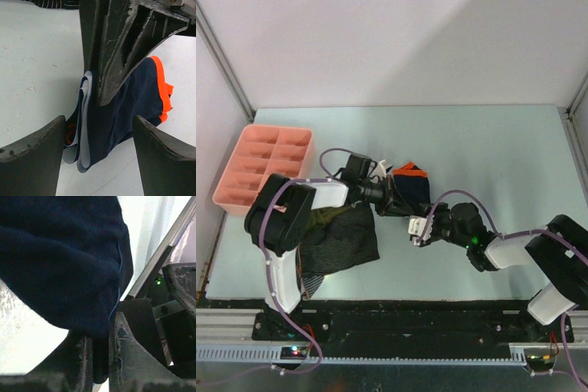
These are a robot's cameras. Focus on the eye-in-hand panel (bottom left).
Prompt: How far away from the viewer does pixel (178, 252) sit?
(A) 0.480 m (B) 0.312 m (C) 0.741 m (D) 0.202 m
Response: (C) 0.741 m

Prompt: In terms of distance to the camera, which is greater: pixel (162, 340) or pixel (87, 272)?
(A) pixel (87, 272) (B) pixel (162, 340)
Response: (B) pixel (162, 340)

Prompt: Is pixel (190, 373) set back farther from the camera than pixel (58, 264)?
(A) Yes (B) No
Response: (A) Yes

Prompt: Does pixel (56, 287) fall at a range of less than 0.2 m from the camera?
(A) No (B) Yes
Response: (B) Yes

